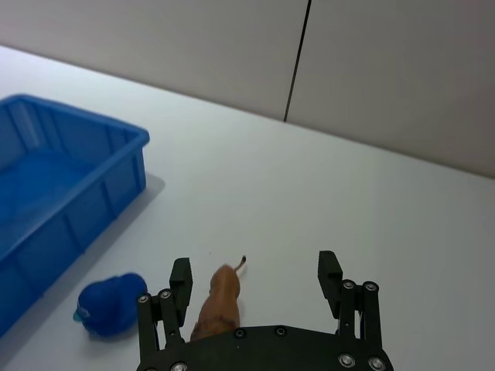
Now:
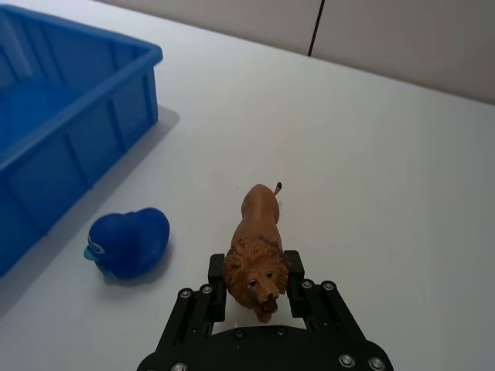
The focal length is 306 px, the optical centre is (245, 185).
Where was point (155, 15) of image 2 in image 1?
[150, 85]
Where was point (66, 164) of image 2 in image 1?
[63, 235]
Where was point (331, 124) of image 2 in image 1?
[298, 188]
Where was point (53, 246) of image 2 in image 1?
[48, 306]
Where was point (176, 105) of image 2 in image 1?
[163, 172]
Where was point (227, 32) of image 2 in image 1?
[212, 100]
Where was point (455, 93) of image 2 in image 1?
[411, 155]
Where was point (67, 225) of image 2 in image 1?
[61, 286]
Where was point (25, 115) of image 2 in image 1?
[31, 185]
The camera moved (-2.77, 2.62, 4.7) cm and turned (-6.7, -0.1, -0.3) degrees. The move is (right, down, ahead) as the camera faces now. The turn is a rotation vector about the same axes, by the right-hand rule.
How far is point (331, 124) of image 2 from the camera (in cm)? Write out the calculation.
In image 1: (298, 188)
Lens distortion: small
Without the rotation = (298, 188) rotated by (6.7, 0.1, 0.3) degrees = (299, 152)
Shift in x = 299 − 331 = -32 px
Pixels from centre = 299 − 245 = 54 px
Depth = (focal length × move right − pixels from centre × move ahead) / shift = (306 × (-2.77) − 54 × 4.7) / (-32) = (-847.62 − 253.8) / (-32) = -1101.42 / (-32) = 34.4 cm
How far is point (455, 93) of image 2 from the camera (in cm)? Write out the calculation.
In image 1: (411, 155)
Lens distortion: small
Without the rotation = (411, 155) rotated by (6.7, 0.1, 0.3) degrees = (415, 119)
Shift in x = 415 − 455 = -40 px
Pixels from centre = 415 − 245 = 170 px
Depth = (focal length × move right − pixels from centre × move ahead) / shift = (306 × (-2.77) − 170 × 4.7) / (-40) = (-847.62 − 799) / (-40) = -1646.62 / (-40) = 41.2 cm
